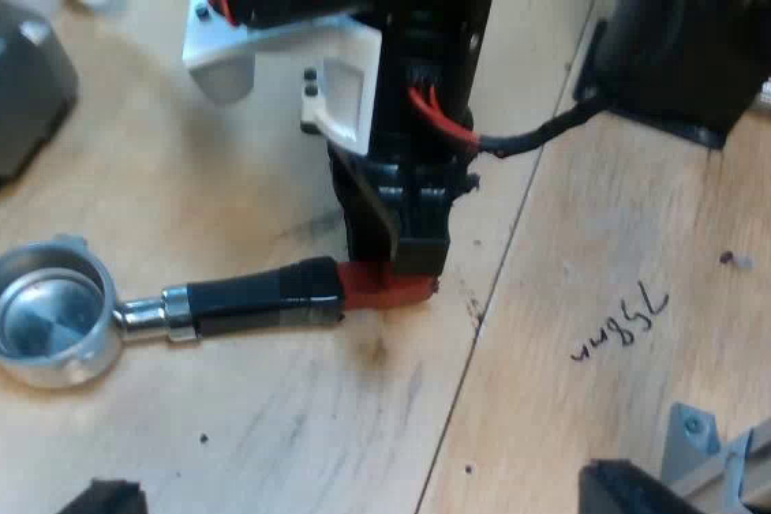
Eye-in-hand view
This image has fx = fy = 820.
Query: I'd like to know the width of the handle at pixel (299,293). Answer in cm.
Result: Around 2.6 centimetres, I'd say.
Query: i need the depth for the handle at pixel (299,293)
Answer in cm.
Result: About 38.3 centimetres from the camera.
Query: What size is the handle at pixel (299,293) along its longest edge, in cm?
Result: I make the handle at pixel (299,293) about 7.1 centimetres.
